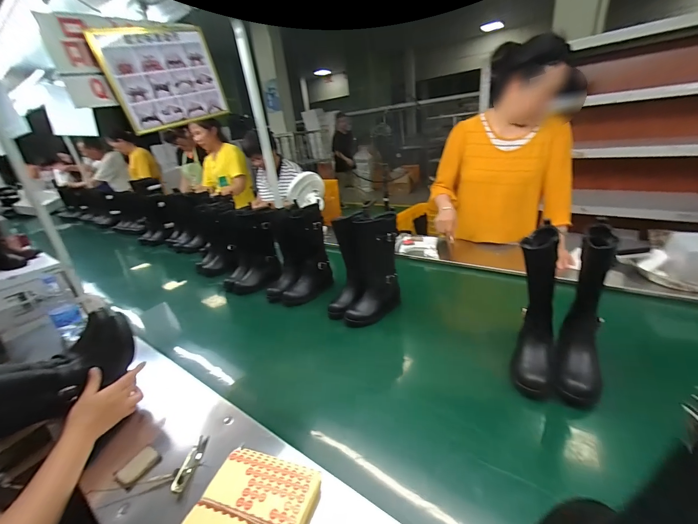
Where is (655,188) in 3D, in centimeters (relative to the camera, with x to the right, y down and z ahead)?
(190.9, -46.1, 188.3)

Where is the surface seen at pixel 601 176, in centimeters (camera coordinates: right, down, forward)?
(169.7, -57.6, 203.0)

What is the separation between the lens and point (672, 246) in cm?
85.8

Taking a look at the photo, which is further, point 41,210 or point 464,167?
point 464,167

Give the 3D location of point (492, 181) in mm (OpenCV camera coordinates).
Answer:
(546, -307, 1150)

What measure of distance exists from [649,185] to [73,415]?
111.33 inches

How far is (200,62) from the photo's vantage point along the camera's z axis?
121.0cm

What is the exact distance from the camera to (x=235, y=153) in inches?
86.53

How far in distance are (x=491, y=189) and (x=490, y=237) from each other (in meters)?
0.209

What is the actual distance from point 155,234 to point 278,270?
1311 millimetres

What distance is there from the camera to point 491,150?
3.609ft

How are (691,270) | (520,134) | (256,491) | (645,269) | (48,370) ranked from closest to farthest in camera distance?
(256,491), (48,370), (691,270), (645,269), (520,134)

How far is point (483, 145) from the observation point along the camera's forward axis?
1113 mm

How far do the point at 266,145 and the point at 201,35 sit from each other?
486 millimetres

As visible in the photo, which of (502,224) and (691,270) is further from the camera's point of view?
(502,224)

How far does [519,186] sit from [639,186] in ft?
4.838

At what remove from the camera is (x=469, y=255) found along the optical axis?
133.7 centimetres

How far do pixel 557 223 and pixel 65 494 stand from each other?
1.455 metres

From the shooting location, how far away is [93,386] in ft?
1.939

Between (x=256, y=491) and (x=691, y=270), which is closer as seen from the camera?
(x=256, y=491)

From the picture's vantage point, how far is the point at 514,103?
103.5cm

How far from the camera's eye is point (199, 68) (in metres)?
1.215

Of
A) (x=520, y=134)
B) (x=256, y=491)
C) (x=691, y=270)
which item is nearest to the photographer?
(x=256, y=491)
